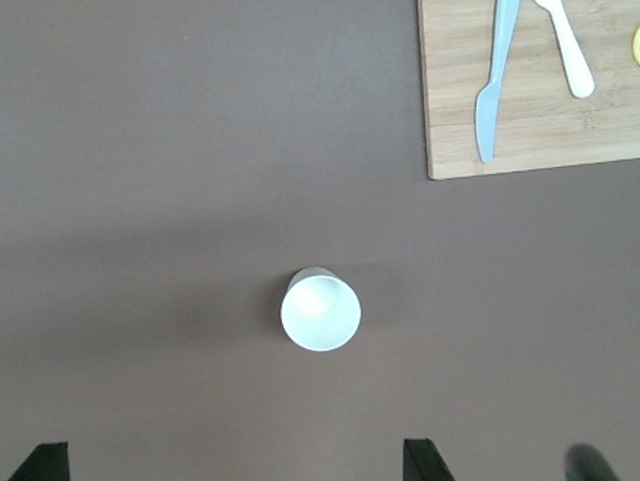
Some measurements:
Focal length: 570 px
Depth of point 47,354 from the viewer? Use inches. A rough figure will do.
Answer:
24 in
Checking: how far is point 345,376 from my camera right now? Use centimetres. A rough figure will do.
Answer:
65 cm
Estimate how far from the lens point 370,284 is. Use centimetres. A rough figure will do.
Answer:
63 cm
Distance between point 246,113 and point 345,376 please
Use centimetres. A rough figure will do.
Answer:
31 cm
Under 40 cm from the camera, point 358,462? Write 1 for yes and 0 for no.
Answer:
0
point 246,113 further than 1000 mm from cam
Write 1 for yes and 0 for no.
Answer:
0
